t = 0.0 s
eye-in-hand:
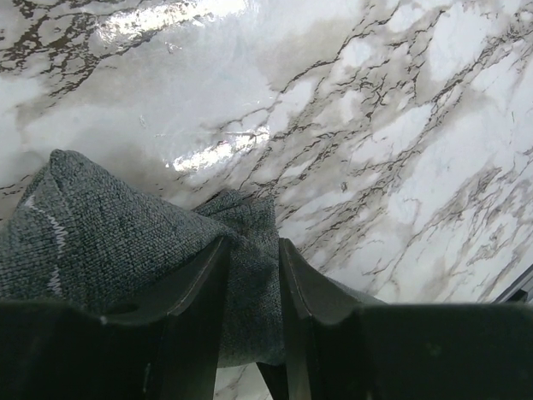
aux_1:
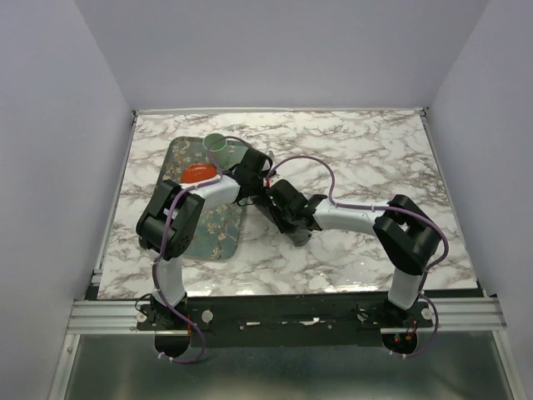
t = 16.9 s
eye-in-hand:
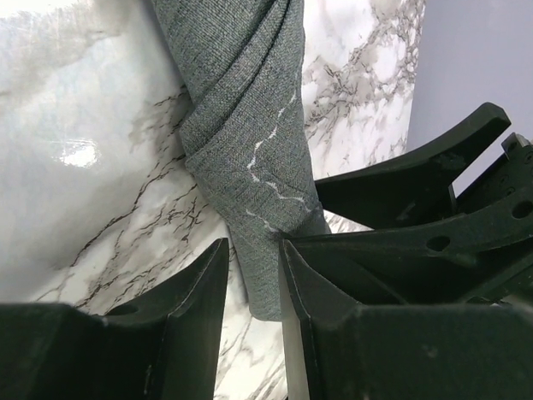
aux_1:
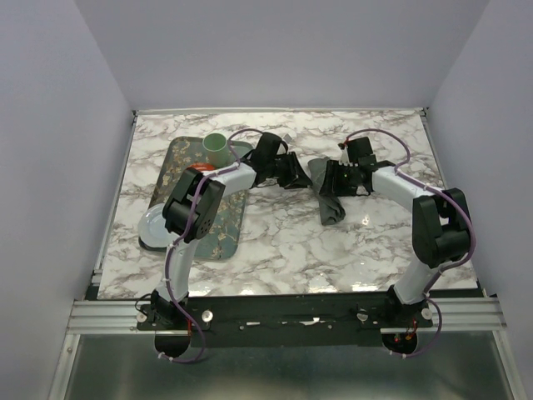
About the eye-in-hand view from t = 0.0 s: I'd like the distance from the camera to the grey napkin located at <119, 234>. 114 millimeters.
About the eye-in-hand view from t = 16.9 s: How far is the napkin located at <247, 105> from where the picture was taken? Around 148 millimeters.
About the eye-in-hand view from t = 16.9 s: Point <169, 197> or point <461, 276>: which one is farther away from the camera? It's point <169, 197>.
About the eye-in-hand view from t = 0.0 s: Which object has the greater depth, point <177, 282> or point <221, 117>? Farther: point <221, 117>
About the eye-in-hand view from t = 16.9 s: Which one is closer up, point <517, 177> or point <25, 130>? Point <25, 130>, by the look of it.
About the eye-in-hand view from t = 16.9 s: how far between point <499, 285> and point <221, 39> I get 150 millimeters.
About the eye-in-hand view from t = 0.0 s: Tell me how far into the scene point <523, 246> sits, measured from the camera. The camera is 420 millimeters from point <523, 246>.
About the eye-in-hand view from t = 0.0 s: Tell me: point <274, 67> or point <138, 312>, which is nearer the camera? It looks like point <138, 312> is nearer.
